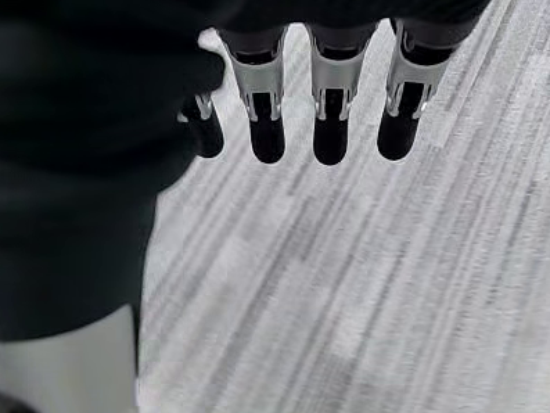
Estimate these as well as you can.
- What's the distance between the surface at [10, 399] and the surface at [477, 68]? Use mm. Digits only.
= 767
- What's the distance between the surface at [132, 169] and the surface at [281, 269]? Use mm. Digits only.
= 562
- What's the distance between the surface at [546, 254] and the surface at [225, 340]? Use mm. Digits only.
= 449
